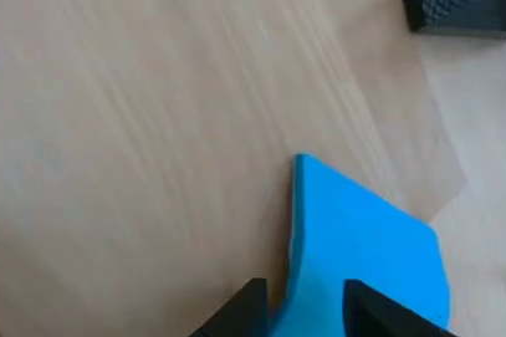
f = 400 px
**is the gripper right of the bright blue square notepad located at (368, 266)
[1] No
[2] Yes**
1

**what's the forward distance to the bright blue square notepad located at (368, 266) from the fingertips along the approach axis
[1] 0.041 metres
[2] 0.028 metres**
2

